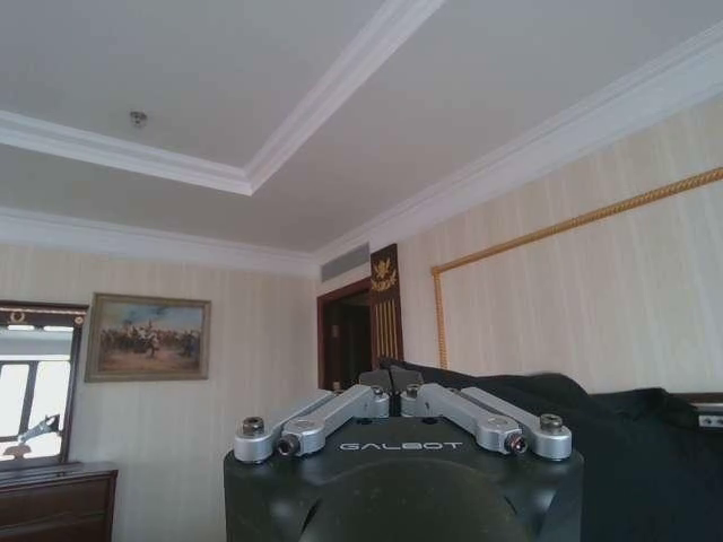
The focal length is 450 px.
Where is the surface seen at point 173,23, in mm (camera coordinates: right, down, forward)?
(-681, -907, 1575)

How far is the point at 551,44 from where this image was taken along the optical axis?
1.622 meters

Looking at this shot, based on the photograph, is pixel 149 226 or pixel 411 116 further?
pixel 149 226

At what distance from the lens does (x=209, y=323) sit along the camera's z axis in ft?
10.792

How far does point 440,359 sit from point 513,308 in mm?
568

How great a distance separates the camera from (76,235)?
2.931 m

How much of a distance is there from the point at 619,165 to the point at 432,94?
84.3 centimetres

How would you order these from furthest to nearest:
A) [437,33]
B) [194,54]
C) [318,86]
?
[318,86]
[194,54]
[437,33]

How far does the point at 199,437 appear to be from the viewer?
308.3 cm

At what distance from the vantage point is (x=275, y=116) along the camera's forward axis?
7.111 ft

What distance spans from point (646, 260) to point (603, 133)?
59.5cm

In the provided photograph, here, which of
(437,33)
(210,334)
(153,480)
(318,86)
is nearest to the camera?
(437,33)

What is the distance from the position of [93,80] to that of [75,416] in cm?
199.2

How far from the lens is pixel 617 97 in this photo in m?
1.889

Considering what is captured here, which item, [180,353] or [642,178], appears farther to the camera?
[180,353]

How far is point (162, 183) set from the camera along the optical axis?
2.509 meters

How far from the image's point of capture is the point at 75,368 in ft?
8.997

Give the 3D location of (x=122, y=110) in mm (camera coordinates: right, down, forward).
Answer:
(-1119, -774, 2046)

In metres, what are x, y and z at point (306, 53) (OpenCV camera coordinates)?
(-0.229, -0.890, 1.764)

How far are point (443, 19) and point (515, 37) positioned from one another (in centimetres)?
29.3

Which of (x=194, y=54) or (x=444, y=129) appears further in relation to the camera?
(x=444, y=129)

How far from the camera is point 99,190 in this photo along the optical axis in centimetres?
254.6

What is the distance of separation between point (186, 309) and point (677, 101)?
305.5 cm
